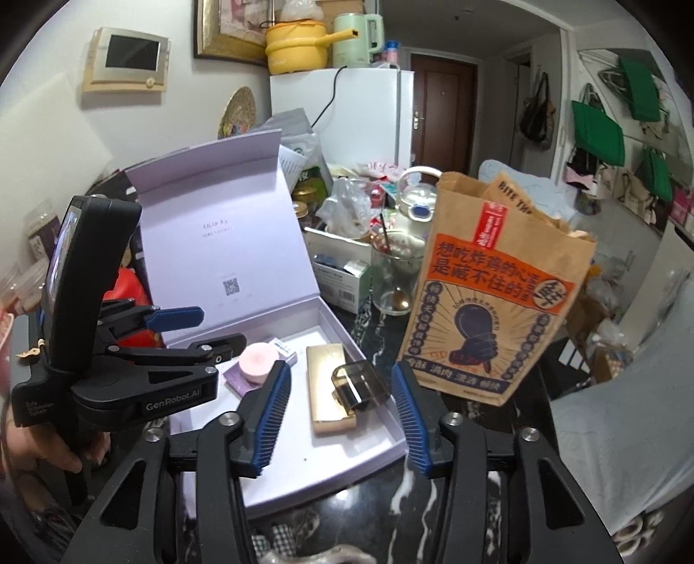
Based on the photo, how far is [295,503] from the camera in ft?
0.65

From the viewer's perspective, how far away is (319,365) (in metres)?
0.29

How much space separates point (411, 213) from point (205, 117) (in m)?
0.66

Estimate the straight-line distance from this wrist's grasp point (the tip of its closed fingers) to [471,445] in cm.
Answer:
7.8

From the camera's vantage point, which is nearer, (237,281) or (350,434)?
(350,434)

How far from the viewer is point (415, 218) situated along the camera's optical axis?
1.329 feet

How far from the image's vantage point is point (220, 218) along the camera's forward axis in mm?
323

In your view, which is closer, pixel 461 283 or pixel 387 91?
pixel 461 283

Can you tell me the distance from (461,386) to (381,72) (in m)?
0.93

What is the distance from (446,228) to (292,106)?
34.69 inches

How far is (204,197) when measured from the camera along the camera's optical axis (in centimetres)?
31.8

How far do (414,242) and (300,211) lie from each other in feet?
0.71

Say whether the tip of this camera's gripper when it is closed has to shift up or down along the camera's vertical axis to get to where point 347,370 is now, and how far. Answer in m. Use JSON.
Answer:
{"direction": "down", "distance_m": 0.034}

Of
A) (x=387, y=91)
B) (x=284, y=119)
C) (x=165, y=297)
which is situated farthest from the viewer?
(x=387, y=91)

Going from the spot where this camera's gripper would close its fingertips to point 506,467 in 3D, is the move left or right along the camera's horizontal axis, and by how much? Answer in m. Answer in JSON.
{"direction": "right", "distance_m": 0.048}

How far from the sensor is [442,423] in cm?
7.1

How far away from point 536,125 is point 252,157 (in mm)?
2065

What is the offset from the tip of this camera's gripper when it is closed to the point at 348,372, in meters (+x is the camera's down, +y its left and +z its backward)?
(0.036, -0.005, -0.116)

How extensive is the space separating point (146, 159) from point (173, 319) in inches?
19.64

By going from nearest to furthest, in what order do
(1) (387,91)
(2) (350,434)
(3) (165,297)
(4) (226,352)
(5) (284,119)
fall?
(4) (226,352), (2) (350,434), (3) (165,297), (5) (284,119), (1) (387,91)

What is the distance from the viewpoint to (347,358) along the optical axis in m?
0.31

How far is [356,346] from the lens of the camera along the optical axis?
0.29 meters

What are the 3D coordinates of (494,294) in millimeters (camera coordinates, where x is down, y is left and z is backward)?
(-1, -134, -208)

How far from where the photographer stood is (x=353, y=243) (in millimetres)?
376

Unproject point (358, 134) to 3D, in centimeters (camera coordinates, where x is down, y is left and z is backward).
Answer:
(-56.4, -5.6, -80.7)

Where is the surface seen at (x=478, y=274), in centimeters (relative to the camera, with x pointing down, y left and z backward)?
(-1.8, -11.5, -20.4)

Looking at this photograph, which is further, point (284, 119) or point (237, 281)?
point (284, 119)
